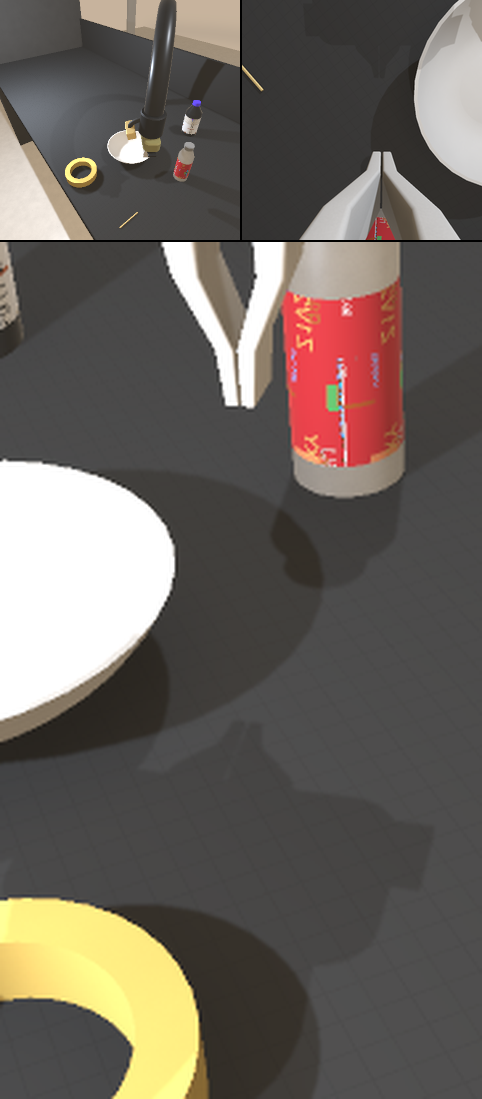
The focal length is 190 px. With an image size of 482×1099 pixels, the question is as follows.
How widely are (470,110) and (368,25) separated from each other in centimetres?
13.4

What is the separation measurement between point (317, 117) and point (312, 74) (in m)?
0.046

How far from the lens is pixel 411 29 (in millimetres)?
183

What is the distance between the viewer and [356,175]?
22.5 cm

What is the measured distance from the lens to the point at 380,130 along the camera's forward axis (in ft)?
0.688

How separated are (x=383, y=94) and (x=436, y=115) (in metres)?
0.057

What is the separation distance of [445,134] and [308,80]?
0.496 ft

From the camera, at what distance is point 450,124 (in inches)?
7.44

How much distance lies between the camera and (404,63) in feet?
0.627

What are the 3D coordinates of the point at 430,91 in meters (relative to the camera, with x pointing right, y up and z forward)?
(0.064, 0.027, 0.174)

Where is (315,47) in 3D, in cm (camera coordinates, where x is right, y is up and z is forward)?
(-4.7, 7.4, 19.8)

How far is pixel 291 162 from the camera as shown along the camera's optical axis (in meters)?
0.231

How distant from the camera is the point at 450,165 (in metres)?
0.168

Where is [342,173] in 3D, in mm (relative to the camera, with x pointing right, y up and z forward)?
(-22, -63, 227)

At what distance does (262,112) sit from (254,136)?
0.031 meters

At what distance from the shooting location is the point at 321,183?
233 mm

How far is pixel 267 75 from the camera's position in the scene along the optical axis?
0.211 m
